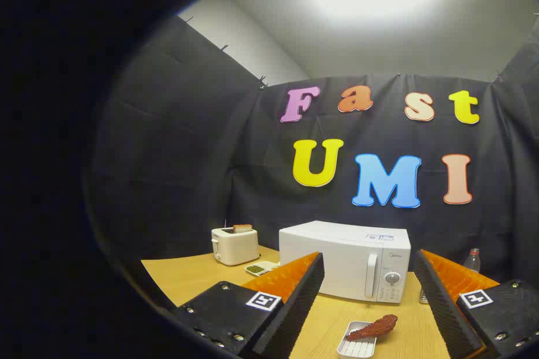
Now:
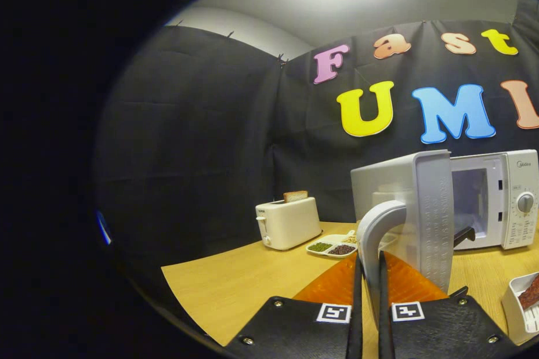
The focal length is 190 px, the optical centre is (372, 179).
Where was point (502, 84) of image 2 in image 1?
[444, 158]
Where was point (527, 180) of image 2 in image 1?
[396, 265]
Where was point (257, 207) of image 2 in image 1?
[213, 232]
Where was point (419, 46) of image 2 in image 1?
[380, 105]
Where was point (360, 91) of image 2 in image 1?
[314, 143]
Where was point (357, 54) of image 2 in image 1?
[324, 100]
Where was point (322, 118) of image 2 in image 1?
[278, 158]
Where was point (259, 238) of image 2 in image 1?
[211, 251]
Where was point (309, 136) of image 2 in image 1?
[264, 172]
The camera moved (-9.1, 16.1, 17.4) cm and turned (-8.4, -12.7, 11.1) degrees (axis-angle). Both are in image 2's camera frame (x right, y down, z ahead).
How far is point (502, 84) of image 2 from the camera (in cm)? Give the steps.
Match in image 1: (444, 158)
Lens distortion: too large to triangulate
Estimated depth ≈ 62.8 cm
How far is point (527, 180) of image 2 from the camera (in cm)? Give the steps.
Match in image 1: (396, 265)
Lens distortion: too large to triangulate
Estimated depth ≈ 26.8 cm
